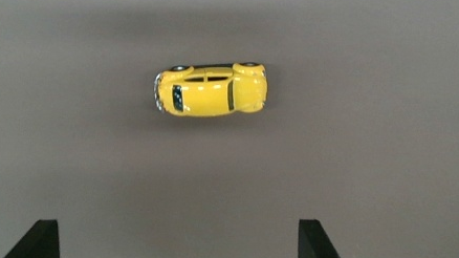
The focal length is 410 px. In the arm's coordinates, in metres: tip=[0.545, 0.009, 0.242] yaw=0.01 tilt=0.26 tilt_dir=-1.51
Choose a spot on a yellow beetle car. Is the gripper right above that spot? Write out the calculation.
Yellow beetle car: pixel (203, 89)
Where the gripper would land: (190, 50)
Gap right in the picture: about 0.012 m
Gap up in the picture: about -0.027 m
Picture right, in the arm's axes = (cos(yaw), sin(yaw)) = (cos(0.01), sin(0.01)) = (1.000, 0.010)
Picture up, in the arm's axes = (-sin(yaw), cos(yaw)) = (-0.010, 1.000)
Move = gap right * picture right + gap up * picture up = 0.012 * (1.000, 0.010) + (-0.027) * (-0.010, 1.000) = (0.012, -0.027) m
New position = tip + move = (0.545, 0.009) + (0.012, -0.027) = (0.557, -0.018) m
Distance to move = sqrt(0.012^2 + (-0.027)^2) = 0.030 m
Lined up (within 0.02 m)? 0.030 >= 0.02, so no
